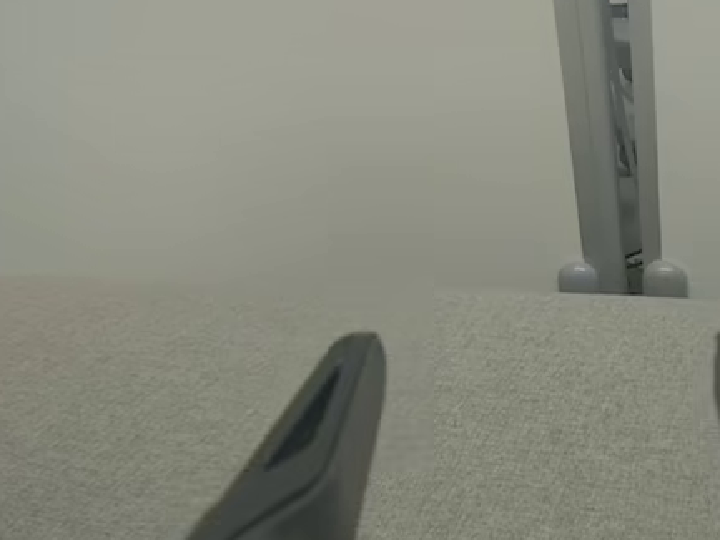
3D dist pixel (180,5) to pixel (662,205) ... 472 mm
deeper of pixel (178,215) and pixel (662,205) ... pixel (178,215)
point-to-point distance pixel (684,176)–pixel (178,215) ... 541 mm
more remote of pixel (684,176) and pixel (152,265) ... pixel (152,265)
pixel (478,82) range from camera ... 686 mm
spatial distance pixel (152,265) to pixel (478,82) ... 474 mm
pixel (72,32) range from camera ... 881 mm
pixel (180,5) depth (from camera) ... 800 mm
